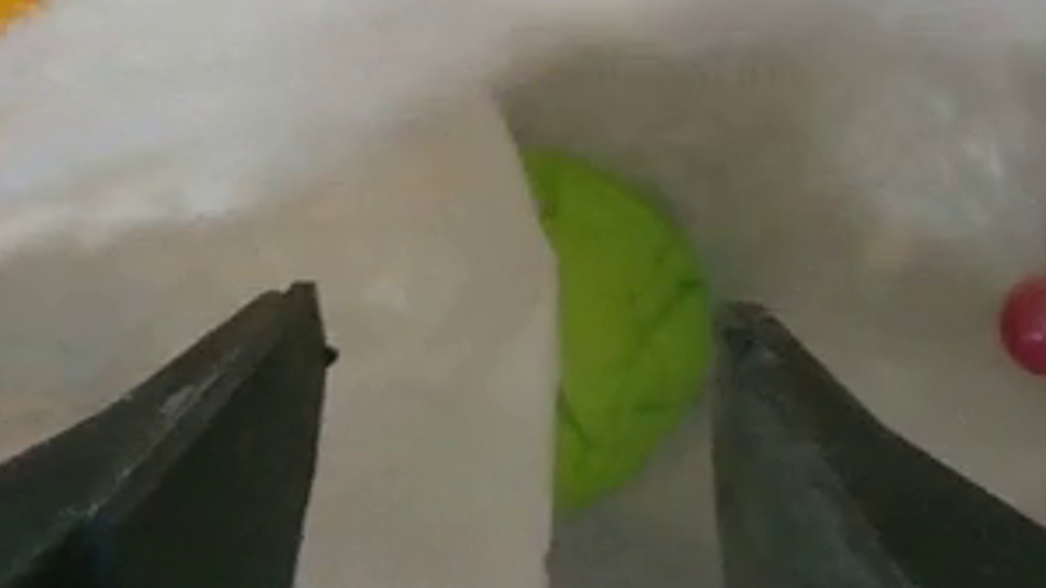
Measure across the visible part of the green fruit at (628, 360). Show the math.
True span ≈ 5.2 cm
Edge pixels: (612, 176), (639, 469)
Apparent span = √((639 - 612)² + (469 - 176)²) = 294 px
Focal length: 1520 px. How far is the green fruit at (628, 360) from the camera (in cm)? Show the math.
Distance from the camera = focal length × true span / apparent span = 1520 × 5.2 / 294 = 26.9 cm
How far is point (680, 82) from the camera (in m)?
0.295
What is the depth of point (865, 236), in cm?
29.0
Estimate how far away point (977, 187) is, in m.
0.281
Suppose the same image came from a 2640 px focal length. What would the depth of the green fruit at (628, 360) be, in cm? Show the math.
Distance from the camera = focal length × true span / apparent span = 2640 × 5.2 / 294 = 46.7 cm
